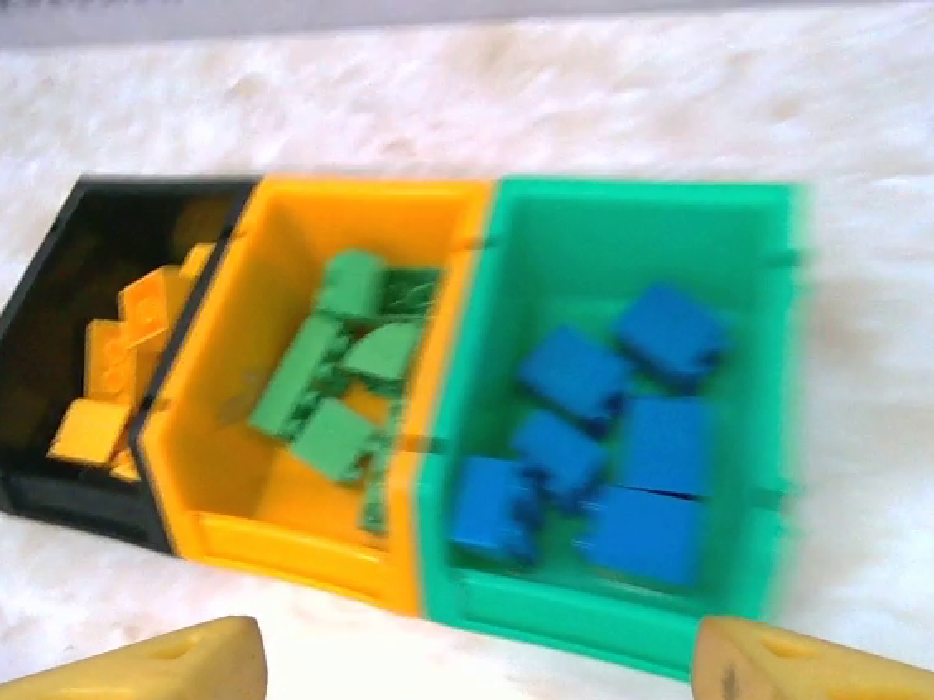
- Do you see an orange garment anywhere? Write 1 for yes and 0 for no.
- 0
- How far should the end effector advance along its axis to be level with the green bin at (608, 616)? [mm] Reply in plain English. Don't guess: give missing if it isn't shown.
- The forward offset of the green bin at (608, 616) from the gripper's fingertips along the tool axis is 105 millimeters.
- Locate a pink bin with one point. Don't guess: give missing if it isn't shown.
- missing
